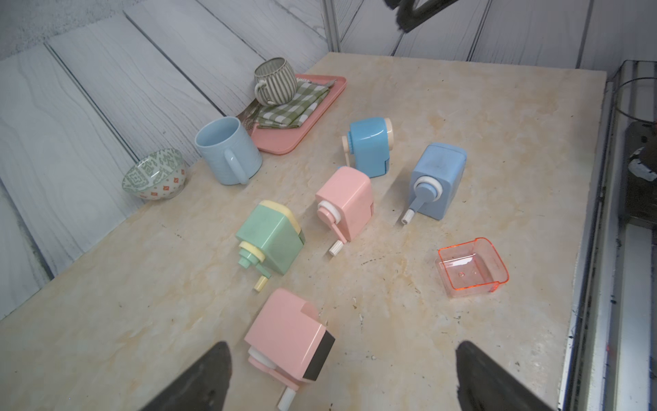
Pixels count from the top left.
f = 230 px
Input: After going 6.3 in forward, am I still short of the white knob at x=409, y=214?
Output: yes
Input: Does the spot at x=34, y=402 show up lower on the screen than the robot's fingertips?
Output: yes
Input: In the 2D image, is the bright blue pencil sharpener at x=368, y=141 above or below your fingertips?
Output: above
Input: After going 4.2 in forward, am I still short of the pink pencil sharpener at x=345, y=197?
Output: yes
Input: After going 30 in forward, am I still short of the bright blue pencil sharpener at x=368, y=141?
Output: no
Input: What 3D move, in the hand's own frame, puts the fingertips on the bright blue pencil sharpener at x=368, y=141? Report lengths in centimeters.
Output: right 5 cm, then up 3 cm, then forward 30 cm
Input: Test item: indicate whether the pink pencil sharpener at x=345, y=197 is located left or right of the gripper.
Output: right
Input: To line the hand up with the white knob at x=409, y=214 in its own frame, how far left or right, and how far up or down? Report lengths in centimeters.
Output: right 10 cm, then down 5 cm
